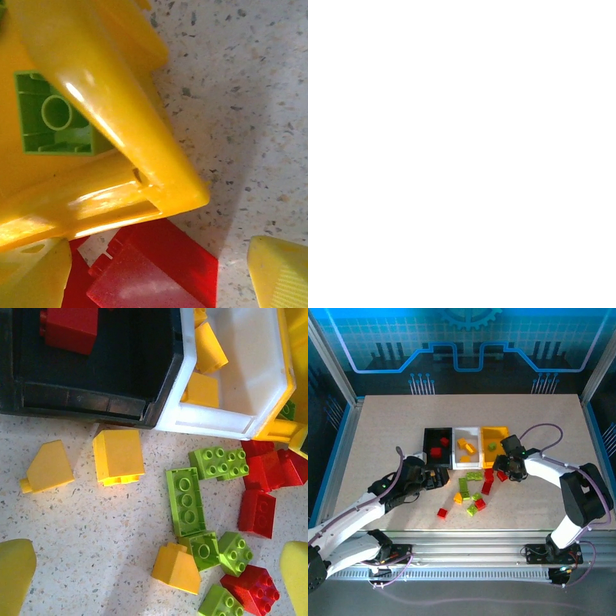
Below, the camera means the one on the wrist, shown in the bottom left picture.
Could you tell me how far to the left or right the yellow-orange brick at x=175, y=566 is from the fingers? Right: 16mm
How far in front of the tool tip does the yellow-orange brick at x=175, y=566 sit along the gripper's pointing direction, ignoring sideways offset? 77mm
